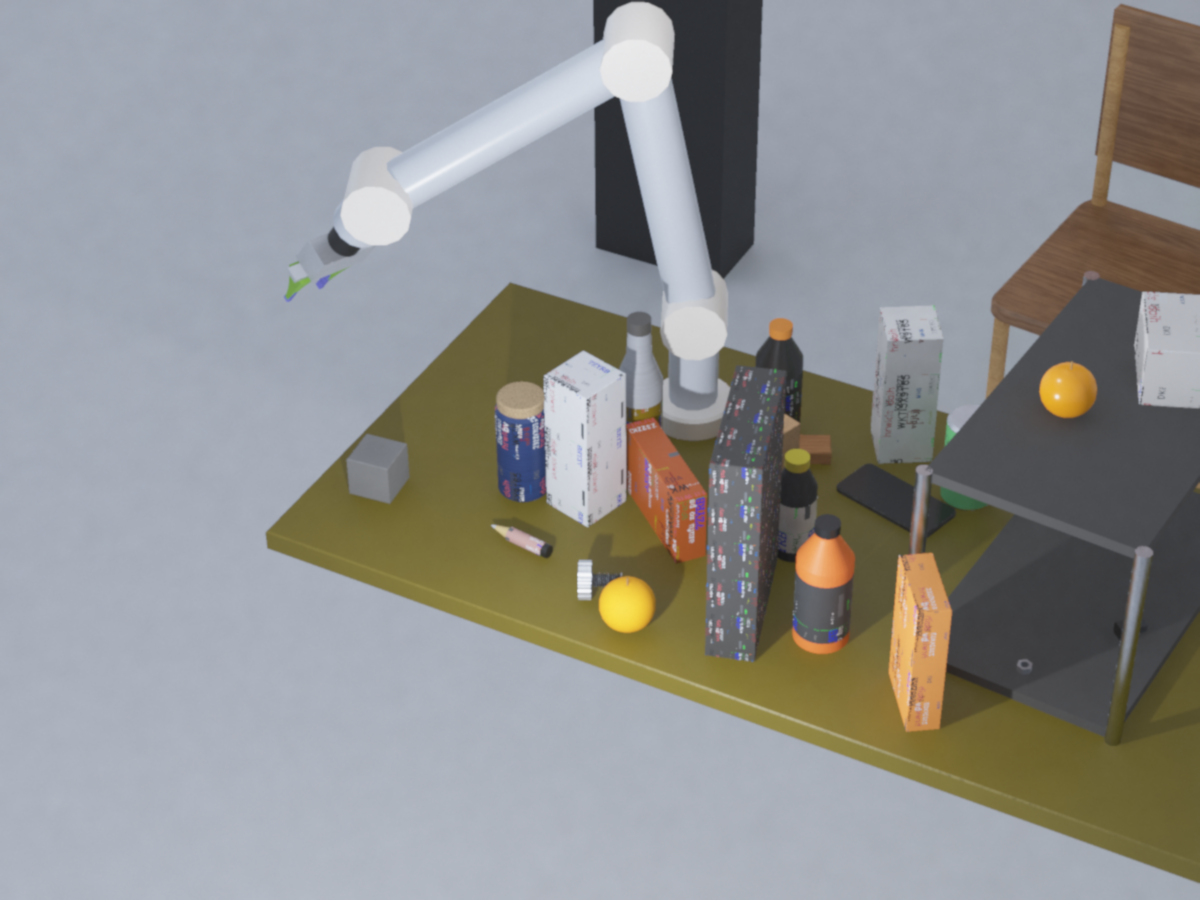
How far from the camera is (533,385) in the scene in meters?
3.094

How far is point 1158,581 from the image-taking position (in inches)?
118.21

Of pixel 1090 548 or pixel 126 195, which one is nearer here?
pixel 1090 548

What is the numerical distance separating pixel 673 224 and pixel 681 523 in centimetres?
36.7

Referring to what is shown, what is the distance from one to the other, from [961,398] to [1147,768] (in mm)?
2113

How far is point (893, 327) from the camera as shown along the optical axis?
10.188 ft

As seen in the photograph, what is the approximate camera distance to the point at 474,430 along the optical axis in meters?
3.266

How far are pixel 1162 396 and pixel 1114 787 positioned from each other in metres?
0.443

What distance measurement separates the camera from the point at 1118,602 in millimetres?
2974

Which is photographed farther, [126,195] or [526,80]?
[526,80]

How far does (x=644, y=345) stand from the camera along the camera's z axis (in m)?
3.070

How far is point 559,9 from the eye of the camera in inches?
239.07

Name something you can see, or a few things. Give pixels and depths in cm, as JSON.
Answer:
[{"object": "bottle", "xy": [796, 504], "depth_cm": 299.9}]

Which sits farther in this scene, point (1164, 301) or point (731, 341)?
point (731, 341)

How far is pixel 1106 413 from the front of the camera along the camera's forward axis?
2828 mm

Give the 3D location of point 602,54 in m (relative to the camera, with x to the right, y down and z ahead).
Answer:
(0.003, -0.462, 2.931)

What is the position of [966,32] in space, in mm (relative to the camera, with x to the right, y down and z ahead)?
(872, -993, 5968)

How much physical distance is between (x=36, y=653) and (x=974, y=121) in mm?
2506
